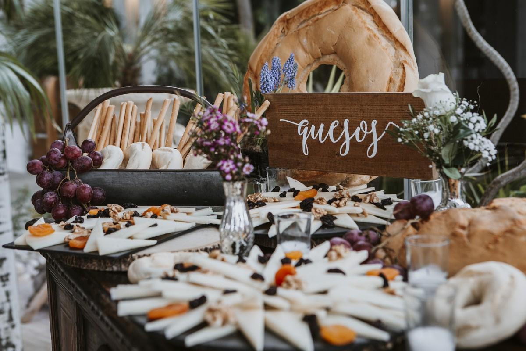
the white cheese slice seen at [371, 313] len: 0.3 feet
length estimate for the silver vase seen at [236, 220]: 0.4 feet
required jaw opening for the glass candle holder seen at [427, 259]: 0.2 feet
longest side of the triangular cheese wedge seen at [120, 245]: 0.3 feet
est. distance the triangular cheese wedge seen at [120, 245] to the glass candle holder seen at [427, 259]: 1.6 feet
